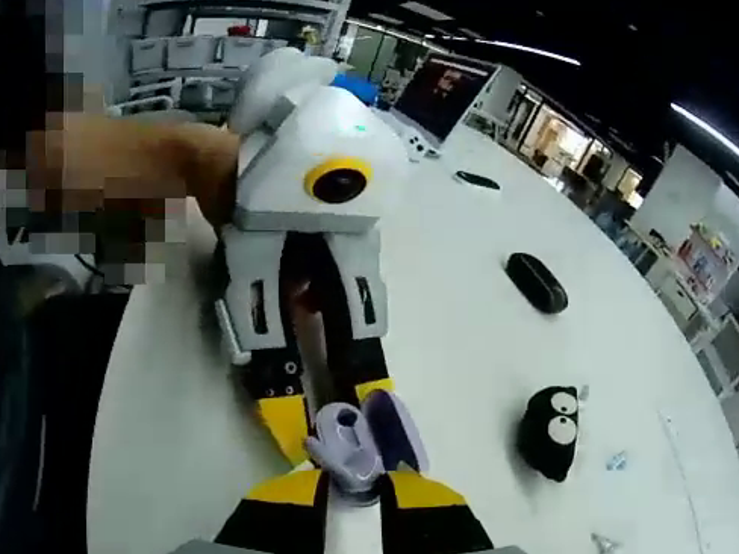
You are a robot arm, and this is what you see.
Depth reading at the point at (462,196)? Use cm.
around 51.2 cm
What's the length of the vector from the point at (314,504) to the point at (592,477)? Use cm.
around 24.3 cm
In terms of distance from the camera, does the point at (592,477) exceed the point at (314,504)?
yes
How far does the point at (408,239) sit from the point at (462,196)? Use cm.
around 23.2 cm
What depth would a depth sensor at the camera report for the point at (408,239)? Use cm.
around 33.6 cm
the depth at the point at (533,474)? Use cm.
around 16.6 cm
What's the as-the-crow-flies distance from the point at (432,323) to the point at (533,474)? Use cm.
around 14.1 cm
